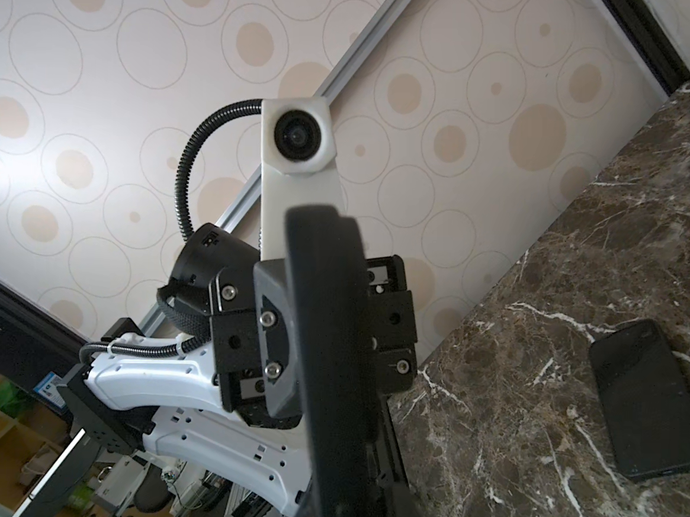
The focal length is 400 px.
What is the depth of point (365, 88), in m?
0.659
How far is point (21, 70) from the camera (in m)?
0.611
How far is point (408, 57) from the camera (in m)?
0.652
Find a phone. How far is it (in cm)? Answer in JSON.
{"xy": [660, 437], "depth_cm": 34.3}
